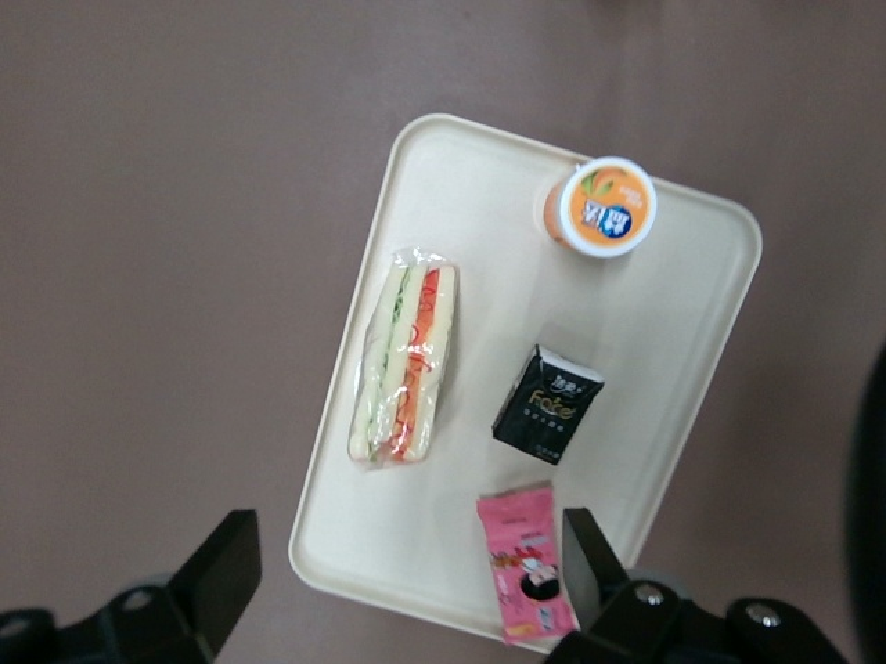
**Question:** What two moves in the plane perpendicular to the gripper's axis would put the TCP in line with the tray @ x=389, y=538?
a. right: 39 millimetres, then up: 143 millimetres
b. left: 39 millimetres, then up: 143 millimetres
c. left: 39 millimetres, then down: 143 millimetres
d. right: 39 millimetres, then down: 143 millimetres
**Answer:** c

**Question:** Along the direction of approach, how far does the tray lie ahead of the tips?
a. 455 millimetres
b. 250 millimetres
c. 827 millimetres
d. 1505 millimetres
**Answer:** b

